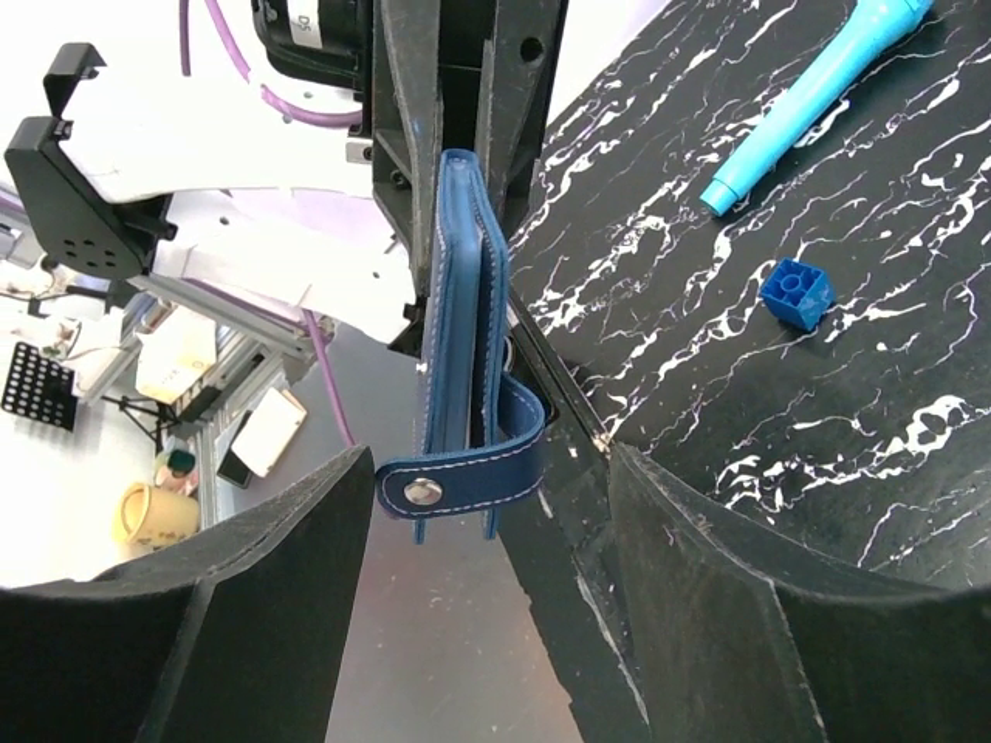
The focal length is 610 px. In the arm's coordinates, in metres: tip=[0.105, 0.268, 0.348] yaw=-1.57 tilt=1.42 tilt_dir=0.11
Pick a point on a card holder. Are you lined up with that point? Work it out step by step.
Card holder: at (480, 426)
Spot straight below the gripper: (512, 469)
Gap right in the picture ≈ -0.005 m
Gap up in the picture ≈ 0.011 m
Picture right, in the arm's axes = (cos(yaw), sin(yaw)) = (cos(-1.57), sin(-1.57)) = (0.001, -1.000)
Picture up, in the arm's axes = (-sin(yaw), cos(yaw)) = (1.000, 0.001)
Move = gap right × picture right + gap up × picture up = -0.005 × (0.001, -1.000) + 0.011 × (1.000, 0.001) = (0.011, 0.005) m
Target = tip + move = (0.105, 0.268) + (0.011, 0.005) = (0.116, 0.273) m
Length of the move = √(0.011² + 0.005²) = 0.012 m
Lined up (within 0.02 m)? 0.012 < 0.02, so yes
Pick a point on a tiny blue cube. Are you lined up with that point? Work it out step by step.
Tiny blue cube: at (796, 293)
Spot straight below the gripper: (512, 469)
Gap right in the picture ≈ 0.047 m
Gap up in the picture ≈ 0.209 m
Picture right, in the arm's axes = (cos(yaw), sin(yaw)) = (cos(-1.57), sin(-1.57)) = (0.001, -1.000)
Picture up, in the arm's axes = (-sin(yaw), cos(yaw)) = (1.000, 0.001)
Move = gap right × picture right + gap up × picture up = 0.047 × (0.001, -1.000) + 0.209 × (1.000, 0.001) = (0.209, -0.047) m
Target = tip + move = (0.105, 0.268) + (0.209, -0.047) = (0.314, 0.221) m
Length of the move = √(0.209² + (-0.047)²) = 0.214 m
Lined up (within 0.02 m)? 0.214 ≥ 0.02, so no
